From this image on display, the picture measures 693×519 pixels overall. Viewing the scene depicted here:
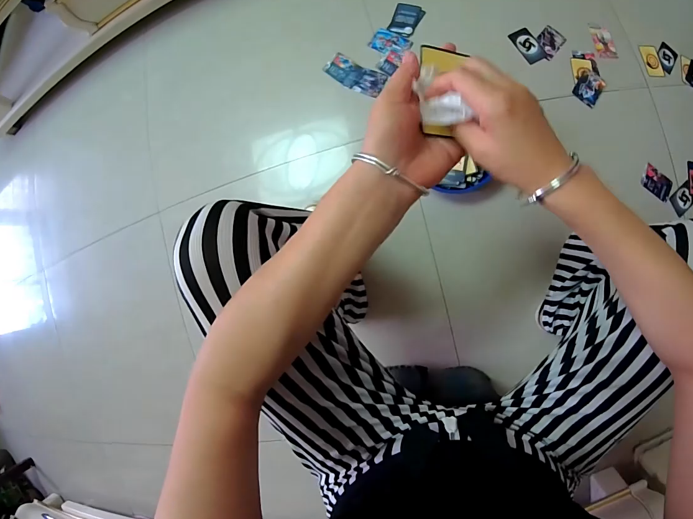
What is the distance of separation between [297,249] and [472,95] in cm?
17.1

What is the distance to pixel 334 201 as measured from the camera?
0.284 meters

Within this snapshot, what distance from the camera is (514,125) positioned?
0.230 meters

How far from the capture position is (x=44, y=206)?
36.82 inches

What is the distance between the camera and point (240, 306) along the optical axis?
29.0cm

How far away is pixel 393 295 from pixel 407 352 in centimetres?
12.2

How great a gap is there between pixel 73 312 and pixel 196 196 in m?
0.584

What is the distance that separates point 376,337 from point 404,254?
0.574 ft

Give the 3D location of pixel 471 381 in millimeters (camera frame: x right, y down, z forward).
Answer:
(222, 221, 637)

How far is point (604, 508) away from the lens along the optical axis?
0.483 m

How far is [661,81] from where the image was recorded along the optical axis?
1.914ft

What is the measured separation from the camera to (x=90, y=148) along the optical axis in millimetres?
863

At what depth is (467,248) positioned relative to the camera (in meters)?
0.710

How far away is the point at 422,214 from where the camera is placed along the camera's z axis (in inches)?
28.09

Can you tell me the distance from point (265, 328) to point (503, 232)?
1.833 feet

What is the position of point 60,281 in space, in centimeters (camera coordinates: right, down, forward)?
(-89.2, 6.3, 93.5)

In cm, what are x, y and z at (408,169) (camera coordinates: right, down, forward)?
(4.5, -6.7, 27.6)

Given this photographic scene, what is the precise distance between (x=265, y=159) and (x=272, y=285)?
56.7 cm
